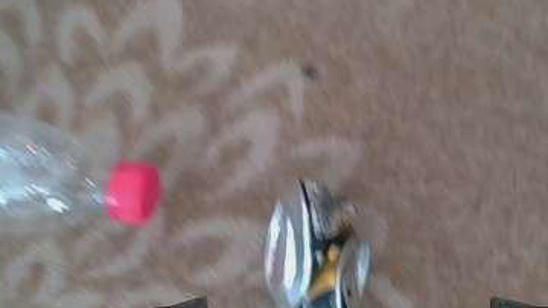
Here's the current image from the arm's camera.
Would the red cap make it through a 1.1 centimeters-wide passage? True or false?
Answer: false
